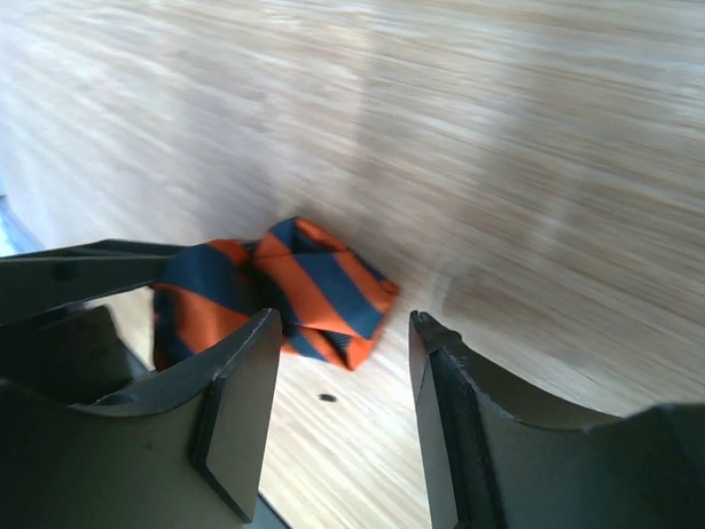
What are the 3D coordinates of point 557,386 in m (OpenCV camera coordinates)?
(0.060, 0.036, 0.130)

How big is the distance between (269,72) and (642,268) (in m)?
0.139

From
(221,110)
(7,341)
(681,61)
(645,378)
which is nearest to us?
(681,61)

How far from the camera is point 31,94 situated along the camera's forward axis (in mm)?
382

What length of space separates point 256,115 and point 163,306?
0.287ft

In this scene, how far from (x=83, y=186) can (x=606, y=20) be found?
1.279 ft

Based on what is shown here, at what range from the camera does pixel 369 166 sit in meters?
0.151

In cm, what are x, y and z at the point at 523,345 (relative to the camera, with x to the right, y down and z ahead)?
(5.1, 2.4, 13.4)

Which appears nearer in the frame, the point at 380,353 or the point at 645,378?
the point at 645,378

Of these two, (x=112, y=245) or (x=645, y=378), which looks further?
(x=112, y=245)

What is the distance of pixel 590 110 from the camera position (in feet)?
0.331

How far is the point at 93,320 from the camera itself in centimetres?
20.1

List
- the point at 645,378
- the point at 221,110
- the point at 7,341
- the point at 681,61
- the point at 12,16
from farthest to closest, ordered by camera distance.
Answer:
the point at 12,16 → the point at 221,110 → the point at 7,341 → the point at 645,378 → the point at 681,61

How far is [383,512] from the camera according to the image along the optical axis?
0.715 feet

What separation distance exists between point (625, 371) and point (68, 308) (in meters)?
0.204

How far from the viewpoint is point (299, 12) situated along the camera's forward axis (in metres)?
0.149

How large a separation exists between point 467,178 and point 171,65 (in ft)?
0.538

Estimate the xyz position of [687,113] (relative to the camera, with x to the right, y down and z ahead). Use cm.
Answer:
(6.7, -3.0, 8.9)

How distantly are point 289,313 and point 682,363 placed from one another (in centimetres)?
13.0

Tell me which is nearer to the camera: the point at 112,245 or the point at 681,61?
the point at 681,61

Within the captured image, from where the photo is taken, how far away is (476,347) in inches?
5.75

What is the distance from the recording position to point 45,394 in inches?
6.38

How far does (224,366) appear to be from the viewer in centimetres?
9.2
